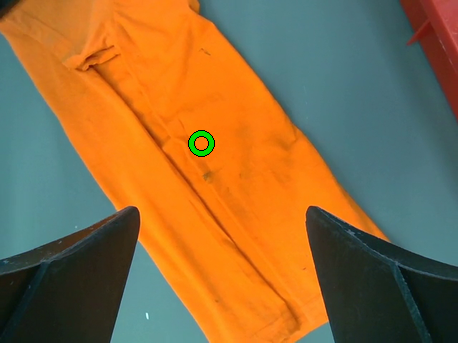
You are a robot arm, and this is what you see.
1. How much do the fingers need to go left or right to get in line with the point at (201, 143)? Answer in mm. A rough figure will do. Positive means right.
-26
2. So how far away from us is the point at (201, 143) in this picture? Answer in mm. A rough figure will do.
306
